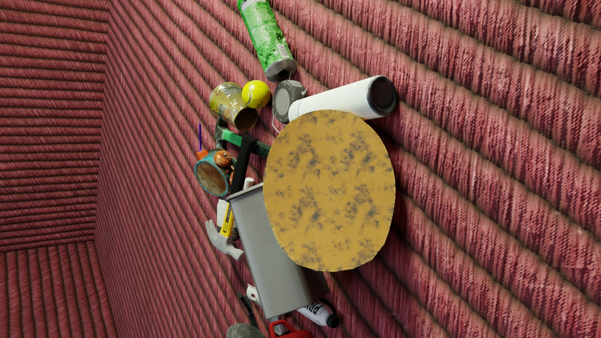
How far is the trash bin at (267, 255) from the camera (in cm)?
81.4
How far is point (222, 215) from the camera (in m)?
1.134
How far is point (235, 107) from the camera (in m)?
1.019
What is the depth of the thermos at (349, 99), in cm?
76.2
